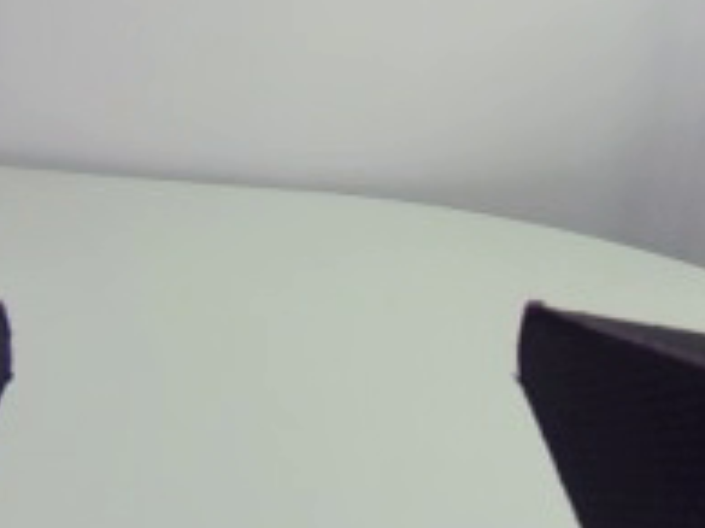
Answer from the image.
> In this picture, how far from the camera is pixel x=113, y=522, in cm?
The camera is 33.9 cm from pixel x=113, y=522.
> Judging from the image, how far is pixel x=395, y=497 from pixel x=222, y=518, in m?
I get 0.084 m.
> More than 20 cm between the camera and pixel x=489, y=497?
yes
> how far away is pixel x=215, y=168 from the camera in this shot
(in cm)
The camera is 80.6 cm from pixel x=215, y=168.
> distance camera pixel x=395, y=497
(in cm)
I'd estimate 38.8 cm.
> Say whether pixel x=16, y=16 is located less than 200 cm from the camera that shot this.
yes
